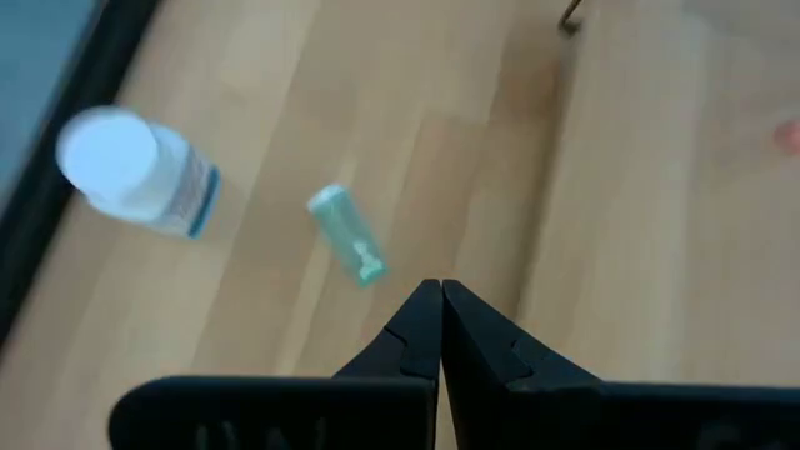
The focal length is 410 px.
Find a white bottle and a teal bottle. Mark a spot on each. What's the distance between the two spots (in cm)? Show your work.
White bottle: at (145, 180), depth ≈ 17.6 cm
Teal bottle: at (331, 206), depth ≈ 25.2 cm
Difference in the image plane ≈ 6.9 cm
Depth difference = 25.2 - 17.6 = 7.6 cm
Total distance = √(difference in the image plane² + depth difference²) = √(6.9² + 7.6²) = 10.3 cm
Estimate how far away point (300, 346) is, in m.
0.25
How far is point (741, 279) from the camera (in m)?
0.25
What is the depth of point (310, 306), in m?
0.25
